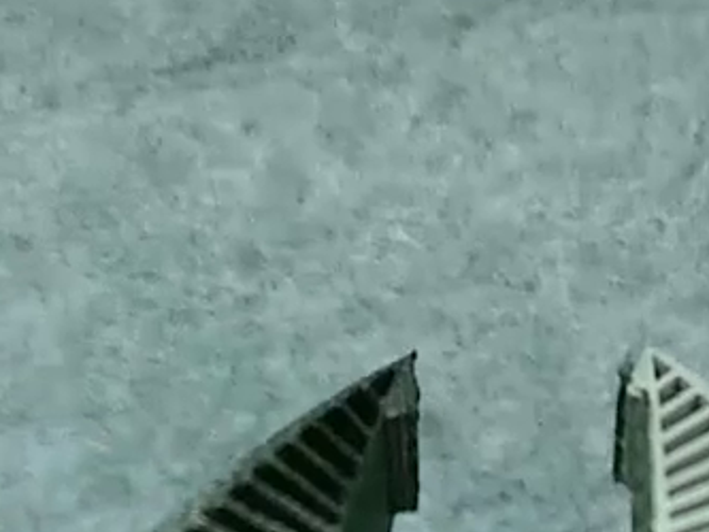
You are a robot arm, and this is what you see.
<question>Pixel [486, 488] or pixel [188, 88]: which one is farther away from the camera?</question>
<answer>Pixel [188, 88].</answer>
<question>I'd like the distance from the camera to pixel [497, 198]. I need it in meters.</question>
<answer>0.174 m.</answer>
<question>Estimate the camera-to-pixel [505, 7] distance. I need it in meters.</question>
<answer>0.185 m.</answer>
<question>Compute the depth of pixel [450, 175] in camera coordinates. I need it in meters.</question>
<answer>0.180 m.</answer>
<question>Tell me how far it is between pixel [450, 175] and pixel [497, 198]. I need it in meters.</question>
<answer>0.011 m.</answer>
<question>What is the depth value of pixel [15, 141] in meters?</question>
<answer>0.233 m.</answer>
